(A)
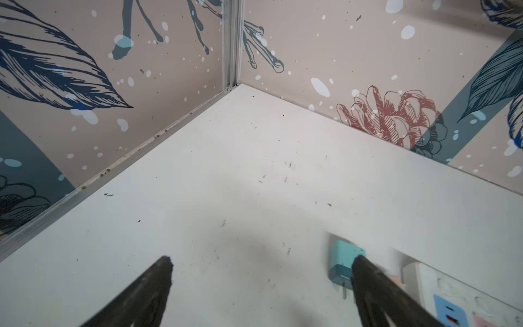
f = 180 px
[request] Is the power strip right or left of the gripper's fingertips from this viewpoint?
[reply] Right.
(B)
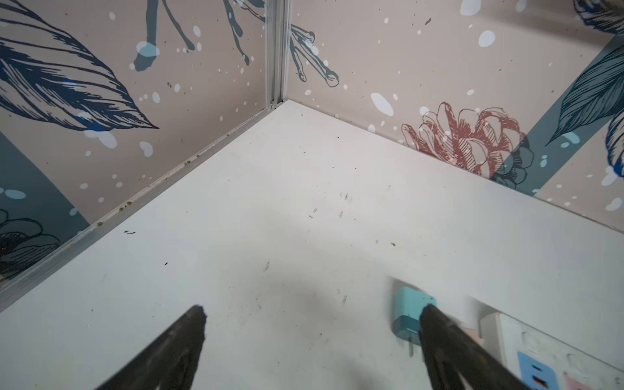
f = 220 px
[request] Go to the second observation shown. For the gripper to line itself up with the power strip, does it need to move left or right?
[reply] Right.
